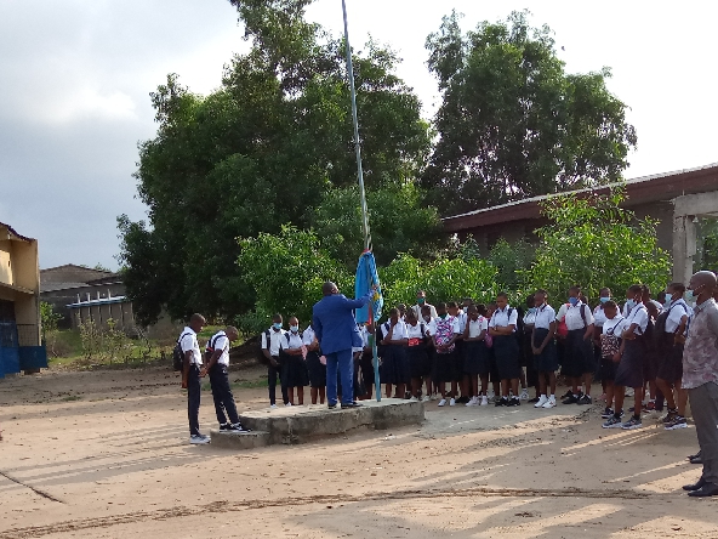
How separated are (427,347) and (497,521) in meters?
8.07

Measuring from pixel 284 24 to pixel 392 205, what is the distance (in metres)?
6.10

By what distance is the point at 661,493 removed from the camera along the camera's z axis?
6961 mm

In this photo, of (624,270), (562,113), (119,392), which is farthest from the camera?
(562,113)

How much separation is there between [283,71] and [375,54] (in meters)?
2.51

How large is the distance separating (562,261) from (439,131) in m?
14.0

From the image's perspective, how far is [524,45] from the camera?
87.8 feet

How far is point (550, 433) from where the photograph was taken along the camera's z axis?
10303mm

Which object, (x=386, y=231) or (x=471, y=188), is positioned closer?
(x=386, y=231)

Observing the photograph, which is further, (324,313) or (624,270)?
(624,270)

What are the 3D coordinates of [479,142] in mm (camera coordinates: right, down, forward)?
(3653, -3835, 28210)

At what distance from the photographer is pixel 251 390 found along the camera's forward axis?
19960mm

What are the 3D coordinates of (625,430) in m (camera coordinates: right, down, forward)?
(2.94, 1.77, 10.19)

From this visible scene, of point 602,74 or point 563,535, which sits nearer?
point 563,535

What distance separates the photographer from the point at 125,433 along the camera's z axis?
12.9 m

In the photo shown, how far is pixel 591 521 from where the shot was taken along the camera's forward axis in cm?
615

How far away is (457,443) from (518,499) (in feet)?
10.0

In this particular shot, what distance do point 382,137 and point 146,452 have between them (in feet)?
47.8

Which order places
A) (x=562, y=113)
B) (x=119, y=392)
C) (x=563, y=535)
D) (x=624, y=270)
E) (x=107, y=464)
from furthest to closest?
(x=562, y=113) > (x=119, y=392) > (x=624, y=270) > (x=107, y=464) > (x=563, y=535)

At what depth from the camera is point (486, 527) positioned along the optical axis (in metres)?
6.14

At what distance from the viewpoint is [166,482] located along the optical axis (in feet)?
28.4

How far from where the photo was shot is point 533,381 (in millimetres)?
13749

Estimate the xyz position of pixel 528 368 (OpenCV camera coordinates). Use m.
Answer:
(2.50, 1.46, 13.74)
